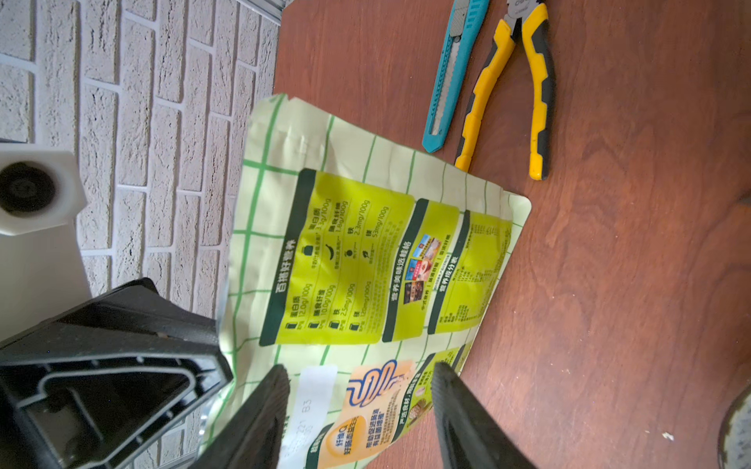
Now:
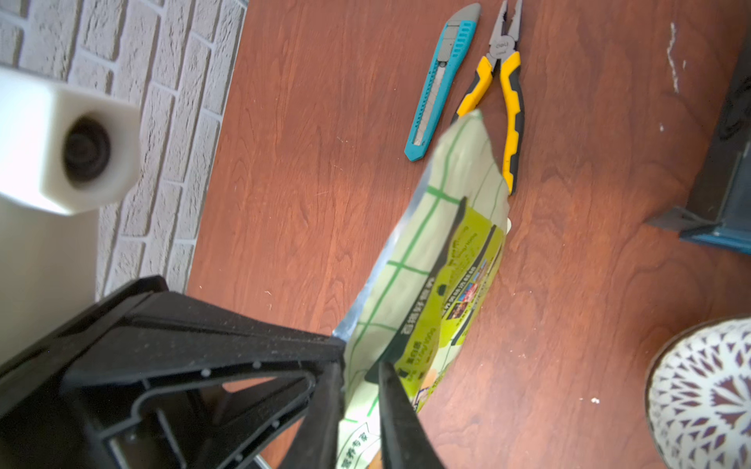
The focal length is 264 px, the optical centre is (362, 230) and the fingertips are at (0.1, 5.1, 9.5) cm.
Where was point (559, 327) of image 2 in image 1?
[613, 339]
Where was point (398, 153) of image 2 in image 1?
[417, 146]
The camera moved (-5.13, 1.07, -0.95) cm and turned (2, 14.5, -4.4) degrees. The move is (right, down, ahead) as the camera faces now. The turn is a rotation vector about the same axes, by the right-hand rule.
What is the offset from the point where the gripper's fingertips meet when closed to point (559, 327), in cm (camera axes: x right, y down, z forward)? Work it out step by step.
In image 1: (613, 339)
Lens distortion: small
Without the rotation = (613, 339) rotated by (-2, -14.5, 4.4) degrees = (504, 344)
Shift in x = 504 − 559 = -55 px
Pixels from centre = 504 − 362 = 142 px
Depth = (focal length × move right − pixels from centre × move ahead) ÷ shift = (264 × (-5.13) − 142 × (-0.95)) ÷ (-55) = (-1354.32 − (-134.9)) ÷ (-55) = -1219.42 ÷ (-55) = 22.2 cm
Right of the camera ≈ 16.7 cm
Down from the camera ≈ 7.7 cm
From the fingertips = (right, down, depth) − fingertips = (16.7, 7.7, 22.2) − (0.1, 5.1, 9.5) = (16.6, 2.6, 12.7) cm
Between the fingers? no
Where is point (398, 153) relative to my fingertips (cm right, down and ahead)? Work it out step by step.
In image 1: (417, 146)
Lens distortion: small
Without the rotation = (417, 146) rotated by (-2, -14.5, 4.4) degrees = (355, 160)
Shift in x = 355 − 398 = -43 px
Pixels from centre = 355 − 362 = -7 px
Depth = (focal length × move right − pixels from centre × move ahead) ÷ shift = (264 × (-5.13) − (-7) × (-0.95)) ÷ (-43) = (-1354.32 − 6.65) ÷ (-43) = -1360.97 ÷ (-43) = 31.7 cm
Right of the camera ≈ 4.4 cm
Down from the camera ≈ -8.6 cm
From the fingertips = (right, down, depth) − fingertips = (4.4, -8.6, 31.7) − (0.1, 5.1, 9.5) = (4.3, -13.7, 22.2) cm
Between the fingers? no
